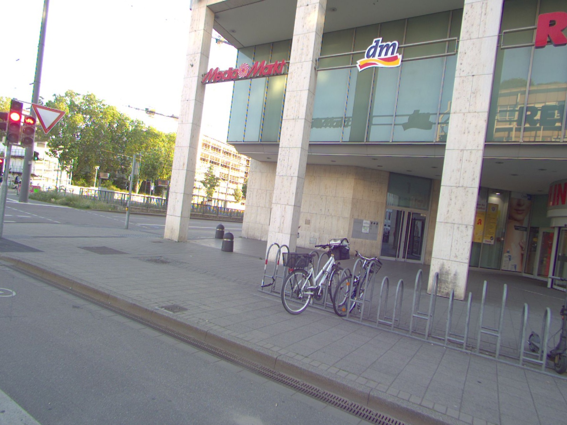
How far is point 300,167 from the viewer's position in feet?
37.6

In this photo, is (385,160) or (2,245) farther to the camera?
(385,160)

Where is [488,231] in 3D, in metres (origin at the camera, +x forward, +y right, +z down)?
(18.15, 10.52, 0.92)

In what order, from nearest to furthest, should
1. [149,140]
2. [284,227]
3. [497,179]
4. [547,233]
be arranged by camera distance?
[284,227] → [497,179] → [547,233] → [149,140]

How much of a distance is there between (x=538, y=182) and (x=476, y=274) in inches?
176

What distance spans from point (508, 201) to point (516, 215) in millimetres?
2034

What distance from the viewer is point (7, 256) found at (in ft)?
23.1

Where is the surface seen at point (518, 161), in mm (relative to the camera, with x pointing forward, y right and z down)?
(11828, 7803, -1629)

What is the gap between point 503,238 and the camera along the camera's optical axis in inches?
722

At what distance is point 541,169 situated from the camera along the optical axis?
12485 millimetres

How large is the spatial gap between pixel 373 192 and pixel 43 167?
2567 inches

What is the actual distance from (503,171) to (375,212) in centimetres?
548

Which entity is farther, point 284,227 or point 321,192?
point 321,192

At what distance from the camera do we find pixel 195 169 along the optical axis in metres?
14.3

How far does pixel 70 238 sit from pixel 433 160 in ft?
42.8

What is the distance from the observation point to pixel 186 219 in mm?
14207

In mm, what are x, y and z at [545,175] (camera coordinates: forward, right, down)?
(13379, 9804, -1339)

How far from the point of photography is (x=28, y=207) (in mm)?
20276

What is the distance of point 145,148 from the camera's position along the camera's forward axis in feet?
261

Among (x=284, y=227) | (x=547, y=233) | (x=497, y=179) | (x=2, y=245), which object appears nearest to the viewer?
(x=2, y=245)

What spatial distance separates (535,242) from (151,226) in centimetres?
2142

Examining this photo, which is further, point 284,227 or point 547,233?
point 547,233

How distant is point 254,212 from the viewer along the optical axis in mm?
19259
